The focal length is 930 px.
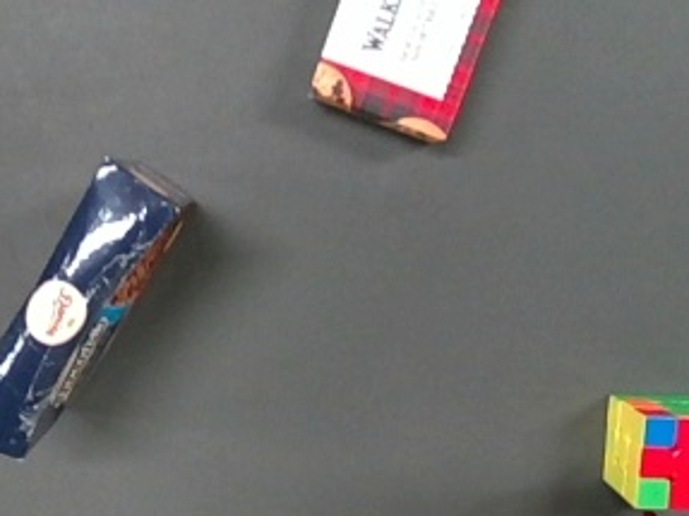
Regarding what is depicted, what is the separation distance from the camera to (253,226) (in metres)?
0.512

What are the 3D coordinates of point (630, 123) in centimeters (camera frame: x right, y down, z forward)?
(14.9, -7.0, 51.7)

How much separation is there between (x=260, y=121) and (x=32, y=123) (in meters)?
0.122

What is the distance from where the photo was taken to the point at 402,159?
51.3cm

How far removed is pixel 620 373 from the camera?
0.542 meters

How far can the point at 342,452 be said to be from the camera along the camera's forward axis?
1.772ft

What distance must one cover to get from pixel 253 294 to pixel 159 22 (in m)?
0.153

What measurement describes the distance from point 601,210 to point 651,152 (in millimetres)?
39

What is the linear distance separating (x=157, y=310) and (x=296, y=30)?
6.68 inches

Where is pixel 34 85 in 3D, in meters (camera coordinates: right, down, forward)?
(-0.164, -0.092, 0.484)

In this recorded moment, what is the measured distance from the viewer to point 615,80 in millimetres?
513

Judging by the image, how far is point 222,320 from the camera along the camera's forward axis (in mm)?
521

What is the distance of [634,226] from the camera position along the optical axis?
52.7 centimetres

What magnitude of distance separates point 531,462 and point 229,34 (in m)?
0.295

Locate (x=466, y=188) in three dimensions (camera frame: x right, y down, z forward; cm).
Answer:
(6.4, -3.7, 51.7)

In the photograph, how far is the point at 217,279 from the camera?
51.6 cm

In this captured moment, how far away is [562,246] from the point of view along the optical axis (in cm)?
52.6

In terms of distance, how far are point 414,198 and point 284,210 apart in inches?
2.78
